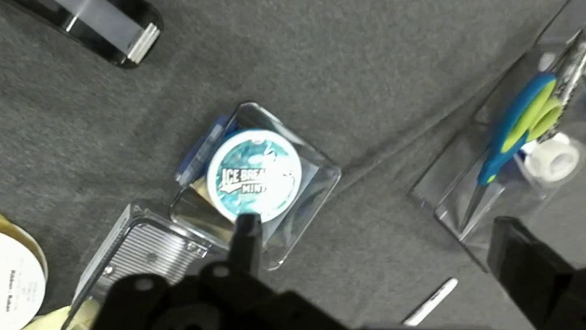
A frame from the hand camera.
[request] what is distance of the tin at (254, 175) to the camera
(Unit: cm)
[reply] The depth of the tin at (254, 175) is 31.9 cm.
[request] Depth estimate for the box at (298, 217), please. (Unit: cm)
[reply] From the lens, the box at (298, 217) is about 34.5 cm away.
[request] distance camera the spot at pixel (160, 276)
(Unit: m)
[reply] The estimated depth of the spot at pixel (160, 276) from the camera is 0.112 m.
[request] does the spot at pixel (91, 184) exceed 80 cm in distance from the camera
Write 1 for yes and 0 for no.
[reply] 0
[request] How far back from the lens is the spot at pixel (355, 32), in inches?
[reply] The distance between the lens and the spot at pixel (355, 32) is 15.4 in.
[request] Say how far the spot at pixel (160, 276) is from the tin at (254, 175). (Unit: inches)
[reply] Between the spot at pixel (160, 276) and the tin at (254, 175), the distance is 8.2 in.
